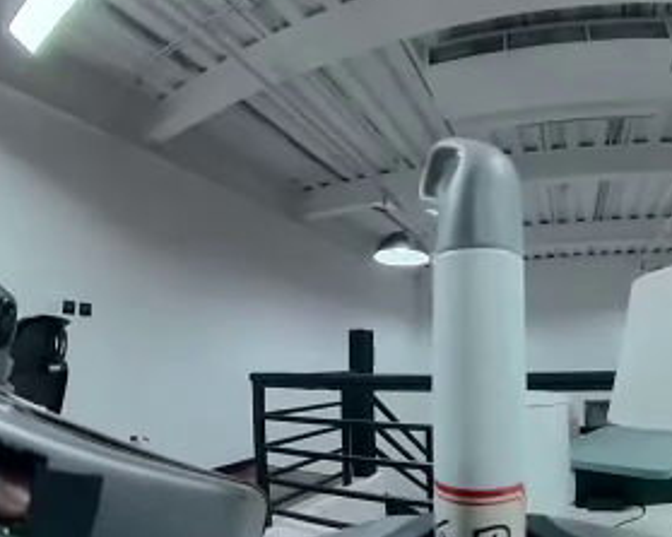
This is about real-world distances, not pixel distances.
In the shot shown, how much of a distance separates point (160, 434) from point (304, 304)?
203.4cm

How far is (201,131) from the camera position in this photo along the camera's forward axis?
337.4 centimetres

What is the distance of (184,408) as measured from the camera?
118.76 inches

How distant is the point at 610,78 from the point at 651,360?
2192 mm

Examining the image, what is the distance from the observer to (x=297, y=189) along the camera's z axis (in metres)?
4.342

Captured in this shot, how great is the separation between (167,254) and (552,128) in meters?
3.271

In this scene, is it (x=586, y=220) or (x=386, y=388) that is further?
(x=586, y=220)

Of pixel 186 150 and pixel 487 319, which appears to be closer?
pixel 487 319

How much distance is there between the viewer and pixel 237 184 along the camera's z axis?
12.145ft

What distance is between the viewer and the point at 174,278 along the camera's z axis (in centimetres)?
313.2

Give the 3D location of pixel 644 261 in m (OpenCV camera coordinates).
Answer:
(4.365, -0.300, 4.033)

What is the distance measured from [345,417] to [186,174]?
2.370m

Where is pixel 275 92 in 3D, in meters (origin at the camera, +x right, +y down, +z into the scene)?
(-0.505, -1.310, 2.854)

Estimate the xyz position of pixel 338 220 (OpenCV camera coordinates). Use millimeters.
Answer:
(22, -616, 4912)

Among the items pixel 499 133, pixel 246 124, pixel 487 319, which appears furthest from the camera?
pixel 246 124

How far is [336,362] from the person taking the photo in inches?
181.08

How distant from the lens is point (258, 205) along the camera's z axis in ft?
12.798

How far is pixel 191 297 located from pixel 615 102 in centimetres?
347.1

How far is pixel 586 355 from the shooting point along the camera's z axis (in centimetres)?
423.7

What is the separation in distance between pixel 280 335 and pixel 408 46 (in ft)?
9.489

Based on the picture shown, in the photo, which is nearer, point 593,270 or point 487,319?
point 487,319

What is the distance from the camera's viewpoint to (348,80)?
2655 millimetres

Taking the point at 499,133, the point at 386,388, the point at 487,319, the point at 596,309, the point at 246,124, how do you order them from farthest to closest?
the point at 596,309 → the point at 246,124 → the point at 499,133 → the point at 386,388 → the point at 487,319
